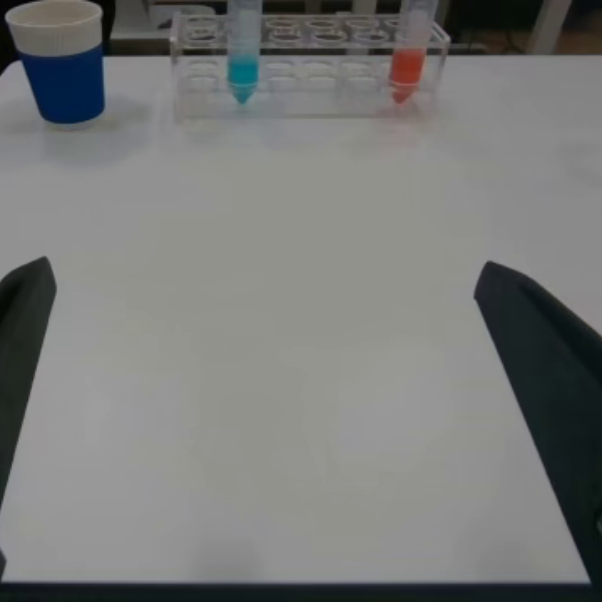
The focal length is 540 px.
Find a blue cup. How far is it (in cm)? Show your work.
Location: (74, 84)
Endpoints: (24, 65), (102, 62)
Span in the image = sqrt((102 - 24)^2 + (65 - 62)^2) = 78 px
Actual span: about 6.5 cm
Distance from the camera = focal length * actual span / span in the image = 540 * 6.5 / 78 = 45.0 cm
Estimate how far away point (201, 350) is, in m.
0.300
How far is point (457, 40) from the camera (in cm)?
276.2
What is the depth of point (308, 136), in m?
0.479
